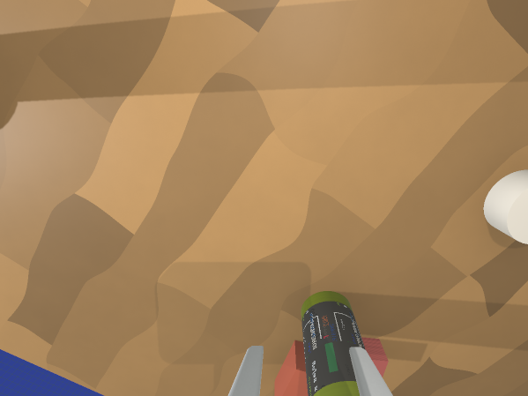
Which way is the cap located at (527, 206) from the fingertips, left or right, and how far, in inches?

right: 7.2 in

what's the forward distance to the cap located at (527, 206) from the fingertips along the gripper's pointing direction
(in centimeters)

11.0 cm

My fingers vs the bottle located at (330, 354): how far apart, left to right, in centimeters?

right: 2.6 cm

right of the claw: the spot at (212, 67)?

no

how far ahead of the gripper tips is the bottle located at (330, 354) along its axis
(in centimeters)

6.4 cm

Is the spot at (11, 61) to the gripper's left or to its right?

left

